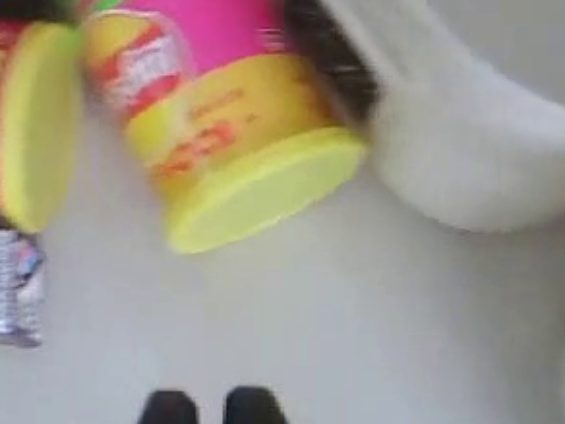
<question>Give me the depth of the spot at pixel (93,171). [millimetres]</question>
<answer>347</answer>
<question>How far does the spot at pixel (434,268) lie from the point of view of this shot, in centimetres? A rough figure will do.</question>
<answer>34</answer>
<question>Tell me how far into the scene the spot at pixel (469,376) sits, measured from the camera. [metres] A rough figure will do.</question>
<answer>0.33</answer>
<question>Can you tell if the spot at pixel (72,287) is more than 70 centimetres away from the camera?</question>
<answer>No.</answer>
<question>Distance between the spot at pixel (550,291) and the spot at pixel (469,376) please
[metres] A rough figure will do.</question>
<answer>0.04</answer>
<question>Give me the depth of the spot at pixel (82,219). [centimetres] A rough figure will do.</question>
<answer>34</answer>
